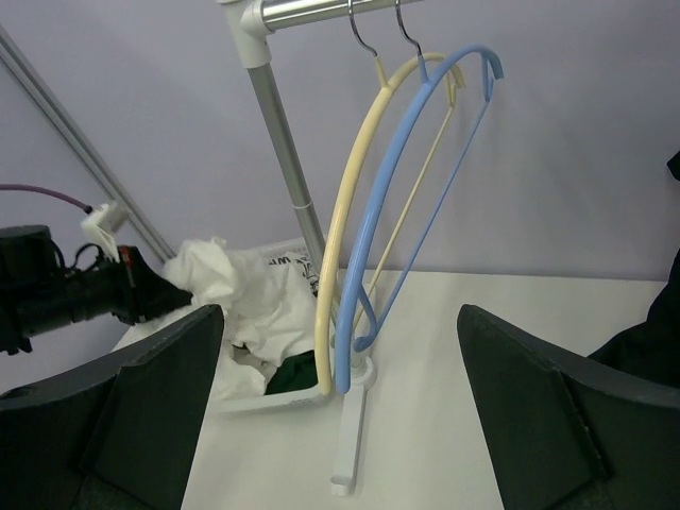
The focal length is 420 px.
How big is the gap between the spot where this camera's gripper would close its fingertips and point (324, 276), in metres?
0.132

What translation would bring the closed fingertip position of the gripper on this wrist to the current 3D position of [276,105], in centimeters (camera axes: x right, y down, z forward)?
(-5.9, -15.7, 22.2)

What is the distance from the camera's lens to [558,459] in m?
0.081

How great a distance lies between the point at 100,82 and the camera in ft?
2.409

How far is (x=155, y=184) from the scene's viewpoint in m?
0.894

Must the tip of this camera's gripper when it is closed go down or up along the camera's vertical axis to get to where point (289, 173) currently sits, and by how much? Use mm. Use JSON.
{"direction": "up", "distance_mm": 105}

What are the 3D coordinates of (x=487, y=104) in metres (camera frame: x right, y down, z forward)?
(0.188, -0.205, 0.546)

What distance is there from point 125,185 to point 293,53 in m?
0.559

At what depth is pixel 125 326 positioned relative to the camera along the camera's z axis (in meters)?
0.991

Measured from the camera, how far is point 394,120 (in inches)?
24.00

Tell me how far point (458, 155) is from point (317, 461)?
49.8cm

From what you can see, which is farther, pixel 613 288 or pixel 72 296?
pixel 613 288

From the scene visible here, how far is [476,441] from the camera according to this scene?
566 mm

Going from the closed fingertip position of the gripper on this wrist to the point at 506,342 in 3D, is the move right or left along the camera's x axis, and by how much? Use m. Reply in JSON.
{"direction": "right", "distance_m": 0.044}

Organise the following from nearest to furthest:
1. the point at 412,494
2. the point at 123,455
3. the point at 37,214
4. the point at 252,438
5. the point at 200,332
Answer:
1. the point at 123,455
2. the point at 200,332
3. the point at 412,494
4. the point at 252,438
5. the point at 37,214

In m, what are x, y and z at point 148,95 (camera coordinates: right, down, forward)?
(-0.343, -0.288, 0.721)

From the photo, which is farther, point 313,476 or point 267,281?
point 267,281

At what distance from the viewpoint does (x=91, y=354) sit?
35.98 inches

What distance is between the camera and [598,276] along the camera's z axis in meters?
0.696

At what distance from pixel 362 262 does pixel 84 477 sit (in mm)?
199

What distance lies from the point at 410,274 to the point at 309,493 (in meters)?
0.425

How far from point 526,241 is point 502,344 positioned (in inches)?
25.25

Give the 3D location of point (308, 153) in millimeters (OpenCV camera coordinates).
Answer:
(-60, -179, 702)

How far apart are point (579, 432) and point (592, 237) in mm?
671

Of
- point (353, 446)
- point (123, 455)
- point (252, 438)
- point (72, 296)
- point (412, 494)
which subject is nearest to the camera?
point (123, 455)

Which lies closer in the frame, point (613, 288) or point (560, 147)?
point (560, 147)

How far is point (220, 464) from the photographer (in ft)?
2.125
